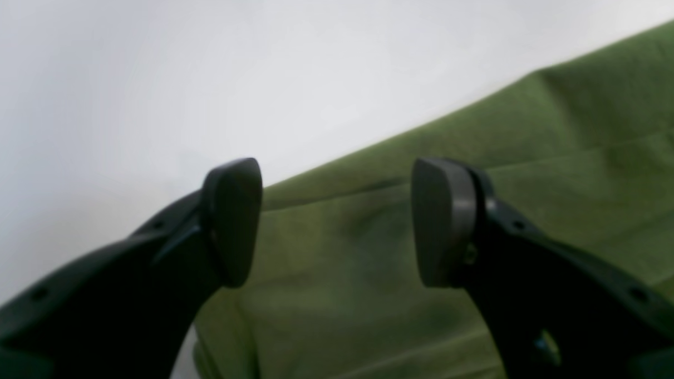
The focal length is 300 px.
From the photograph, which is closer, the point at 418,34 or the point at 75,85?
the point at 418,34

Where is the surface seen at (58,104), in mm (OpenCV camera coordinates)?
(-192, -58, 212)

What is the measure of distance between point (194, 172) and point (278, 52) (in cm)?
8.2

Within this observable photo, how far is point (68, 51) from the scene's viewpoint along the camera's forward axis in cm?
20.4

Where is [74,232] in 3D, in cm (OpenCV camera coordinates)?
(-18.8, 3.1, 21.9)

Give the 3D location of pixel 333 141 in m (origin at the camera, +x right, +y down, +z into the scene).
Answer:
(-0.002, -0.022, 0.141)

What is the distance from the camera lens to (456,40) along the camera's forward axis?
0.129 m

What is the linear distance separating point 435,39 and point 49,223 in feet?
0.947

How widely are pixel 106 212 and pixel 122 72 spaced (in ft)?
0.306

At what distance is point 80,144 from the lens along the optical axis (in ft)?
0.686

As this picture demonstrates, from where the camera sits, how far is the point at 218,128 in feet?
0.548

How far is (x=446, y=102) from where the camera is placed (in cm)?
13.3

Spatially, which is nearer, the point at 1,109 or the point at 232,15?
the point at 232,15

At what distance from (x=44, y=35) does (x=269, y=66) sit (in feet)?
0.593

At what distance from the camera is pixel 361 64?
137mm

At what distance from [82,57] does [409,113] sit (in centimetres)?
21.5

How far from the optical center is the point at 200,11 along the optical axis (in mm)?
164

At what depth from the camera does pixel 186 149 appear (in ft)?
0.581

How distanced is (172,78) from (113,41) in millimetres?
53

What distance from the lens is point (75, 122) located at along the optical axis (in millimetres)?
209
